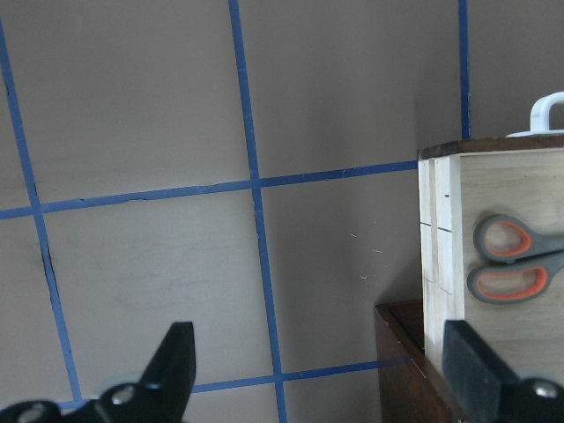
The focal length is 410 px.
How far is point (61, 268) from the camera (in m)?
0.455
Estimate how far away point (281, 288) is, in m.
0.470
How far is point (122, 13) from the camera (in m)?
0.429
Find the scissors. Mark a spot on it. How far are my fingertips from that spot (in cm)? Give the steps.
Where the fingertips would meet: at (315, 359), depth ≈ 16.0 cm
Scissors: at (531, 256), depth ≈ 35.5 cm
Ahead = object depth - fingertip depth = 35.5 - 16.0 = 19.5 cm
Right of the fingertips ≈ 20.3 cm
Down from the fingertips ≈ -1.9 cm
Straight-line distance = sqrt(ahead^2 + right^2 + down^2) = sqrt(19.5^2 + 20.3^2 + (-1.9)^2) = 28.2 cm
